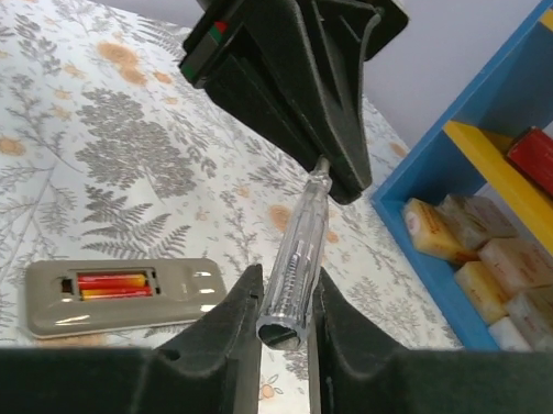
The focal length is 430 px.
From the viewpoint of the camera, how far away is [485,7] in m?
0.658

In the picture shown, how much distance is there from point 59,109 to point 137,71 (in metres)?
0.131

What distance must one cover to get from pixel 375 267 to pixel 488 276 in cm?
13.9

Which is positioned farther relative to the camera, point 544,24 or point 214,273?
point 544,24

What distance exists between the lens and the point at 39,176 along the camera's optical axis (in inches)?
13.32

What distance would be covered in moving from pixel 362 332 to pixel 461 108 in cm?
44.0

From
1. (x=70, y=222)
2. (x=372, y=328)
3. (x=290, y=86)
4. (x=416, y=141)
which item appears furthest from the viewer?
(x=416, y=141)

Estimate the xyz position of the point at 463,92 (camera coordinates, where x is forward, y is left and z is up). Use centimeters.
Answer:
(45.9, -20.1, 12.3)

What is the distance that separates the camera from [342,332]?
86 millimetres

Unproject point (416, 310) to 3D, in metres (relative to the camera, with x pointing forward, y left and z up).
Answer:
(0.448, -0.147, -0.109)

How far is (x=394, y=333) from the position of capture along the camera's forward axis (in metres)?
0.407

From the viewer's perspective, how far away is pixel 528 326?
1.408ft

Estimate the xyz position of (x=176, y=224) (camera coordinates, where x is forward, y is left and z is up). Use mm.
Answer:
(372, 85, -15)

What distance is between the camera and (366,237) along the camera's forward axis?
497mm

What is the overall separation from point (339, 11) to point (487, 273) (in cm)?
39.7

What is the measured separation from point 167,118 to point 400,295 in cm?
31.4

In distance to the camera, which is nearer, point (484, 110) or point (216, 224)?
point (216, 224)

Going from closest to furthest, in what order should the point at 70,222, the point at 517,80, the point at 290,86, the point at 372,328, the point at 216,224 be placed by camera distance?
the point at 372,328
the point at 290,86
the point at 70,222
the point at 216,224
the point at 517,80

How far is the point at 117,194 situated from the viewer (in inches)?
14.30

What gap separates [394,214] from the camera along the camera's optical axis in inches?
21.20

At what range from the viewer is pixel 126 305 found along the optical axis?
10.85 inches

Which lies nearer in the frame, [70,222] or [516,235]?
[70,222]

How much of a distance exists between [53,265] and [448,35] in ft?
2.256
